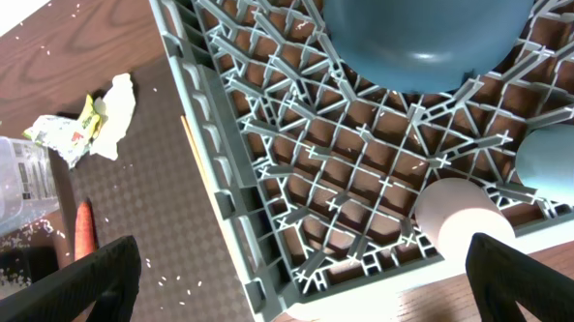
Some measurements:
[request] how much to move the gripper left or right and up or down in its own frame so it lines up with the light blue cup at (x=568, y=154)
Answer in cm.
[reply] The gripper should go 20.5 centimeters to the right and 3.6 centimeters down.
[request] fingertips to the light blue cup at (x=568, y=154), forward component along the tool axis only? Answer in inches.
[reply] Estimated 5.9 inches.
